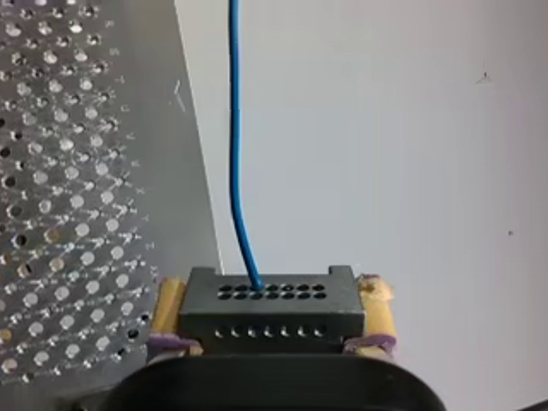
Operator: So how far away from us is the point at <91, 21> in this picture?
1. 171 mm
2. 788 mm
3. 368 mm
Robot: 3
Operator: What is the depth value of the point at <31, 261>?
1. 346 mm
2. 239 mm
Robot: 1
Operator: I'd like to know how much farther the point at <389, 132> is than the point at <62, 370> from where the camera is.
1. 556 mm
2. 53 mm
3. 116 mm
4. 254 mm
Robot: 3
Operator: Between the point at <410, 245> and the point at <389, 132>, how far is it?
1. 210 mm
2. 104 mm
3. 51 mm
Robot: 2
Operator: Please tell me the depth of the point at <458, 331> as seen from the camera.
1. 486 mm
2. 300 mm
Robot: 1
